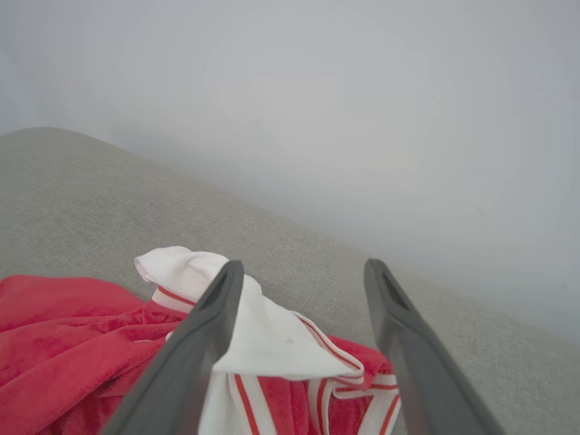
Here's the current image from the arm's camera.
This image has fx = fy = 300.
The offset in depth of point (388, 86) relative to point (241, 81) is -3 inches.
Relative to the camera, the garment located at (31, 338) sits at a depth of 7 inches.
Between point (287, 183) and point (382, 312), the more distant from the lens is point (287, 183).
